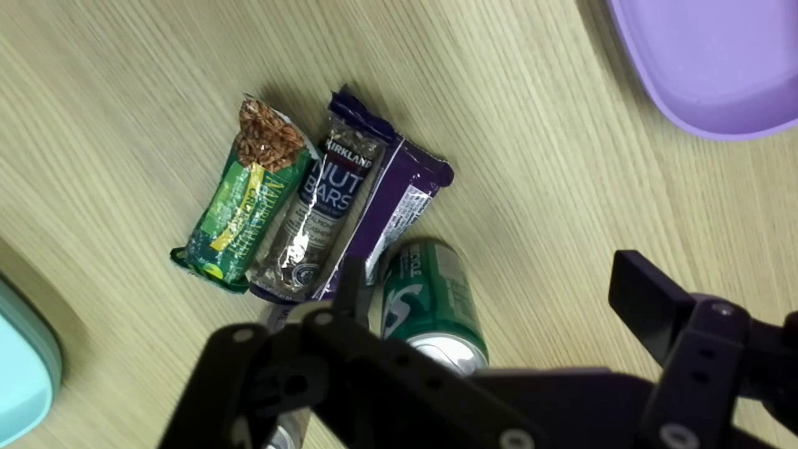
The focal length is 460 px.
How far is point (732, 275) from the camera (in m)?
0.316
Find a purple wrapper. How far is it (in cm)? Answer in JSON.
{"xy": [414, 173], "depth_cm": 27.4}
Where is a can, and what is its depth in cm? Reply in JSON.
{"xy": [431, 318], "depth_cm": 22.2}
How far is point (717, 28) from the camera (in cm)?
25.6
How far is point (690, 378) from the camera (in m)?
0.087
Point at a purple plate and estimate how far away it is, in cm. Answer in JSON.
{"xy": [713, 47], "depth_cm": 26.0}
